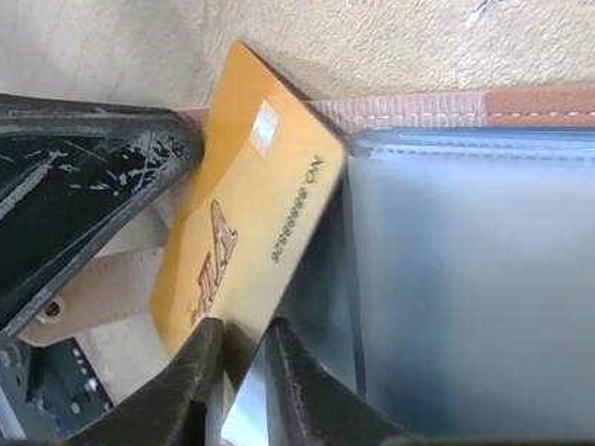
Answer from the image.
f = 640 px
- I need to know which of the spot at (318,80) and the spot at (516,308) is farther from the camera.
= spot at (318,80)
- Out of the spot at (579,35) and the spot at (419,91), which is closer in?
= spot at (579,35)
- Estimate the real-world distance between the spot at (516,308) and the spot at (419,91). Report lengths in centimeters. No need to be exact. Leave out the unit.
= 4
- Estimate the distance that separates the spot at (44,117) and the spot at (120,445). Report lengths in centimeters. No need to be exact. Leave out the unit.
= 9
